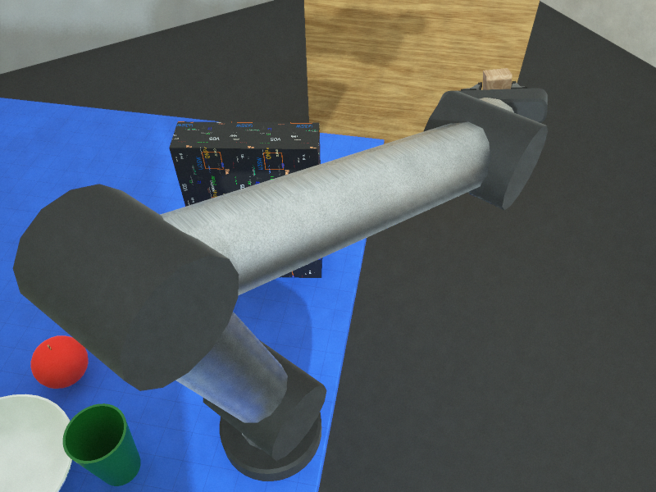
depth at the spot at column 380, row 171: 505 millimeters
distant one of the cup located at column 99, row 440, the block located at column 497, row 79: The block
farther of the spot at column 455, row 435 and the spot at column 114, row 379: The spot at column 455, row 435
